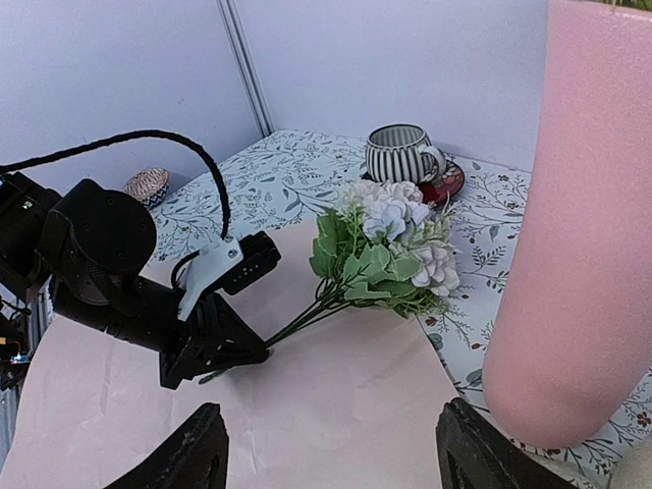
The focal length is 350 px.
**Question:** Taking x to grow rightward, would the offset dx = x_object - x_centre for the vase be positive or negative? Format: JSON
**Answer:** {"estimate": "positive"}

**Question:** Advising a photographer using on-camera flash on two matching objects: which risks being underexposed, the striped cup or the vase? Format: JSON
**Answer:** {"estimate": "the striped cup"}

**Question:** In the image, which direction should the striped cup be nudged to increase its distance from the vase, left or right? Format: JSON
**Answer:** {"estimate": "left"}

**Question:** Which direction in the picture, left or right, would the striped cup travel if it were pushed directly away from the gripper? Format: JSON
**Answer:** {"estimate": "right"}

